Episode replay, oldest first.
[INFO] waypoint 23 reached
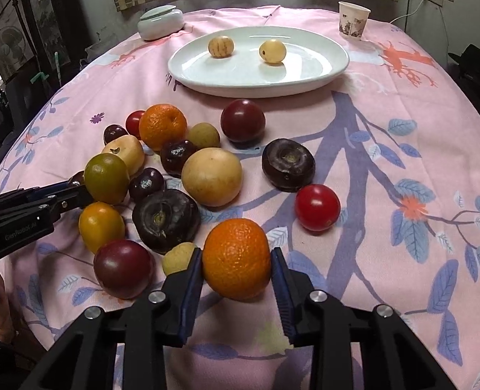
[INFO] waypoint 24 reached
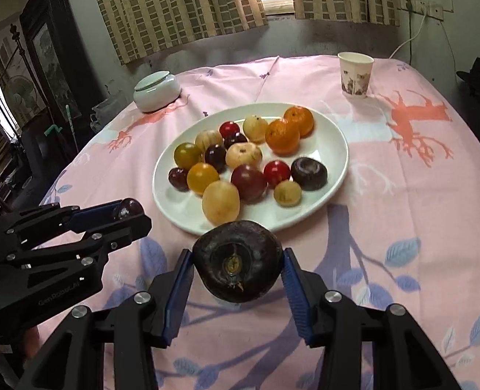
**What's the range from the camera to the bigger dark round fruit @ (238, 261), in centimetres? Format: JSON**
{"result_cm": 11.0}

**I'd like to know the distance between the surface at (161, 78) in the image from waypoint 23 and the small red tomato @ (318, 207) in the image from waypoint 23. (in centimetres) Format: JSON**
{"result_cm": 31.5}

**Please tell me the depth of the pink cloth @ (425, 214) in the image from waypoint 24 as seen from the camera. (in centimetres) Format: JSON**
{"result_cm": 18.4}

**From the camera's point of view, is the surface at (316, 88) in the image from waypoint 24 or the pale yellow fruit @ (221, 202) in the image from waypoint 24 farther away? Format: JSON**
{"result": "surface at (316, 88) in the image from waypoint 24"}

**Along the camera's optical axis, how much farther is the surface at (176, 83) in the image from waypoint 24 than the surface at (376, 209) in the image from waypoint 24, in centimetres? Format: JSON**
{"result_cm": 34.9}

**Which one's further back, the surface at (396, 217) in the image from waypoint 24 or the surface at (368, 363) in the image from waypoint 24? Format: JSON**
{"result": "surface at (396, 217) in the image from waypoint 24"}

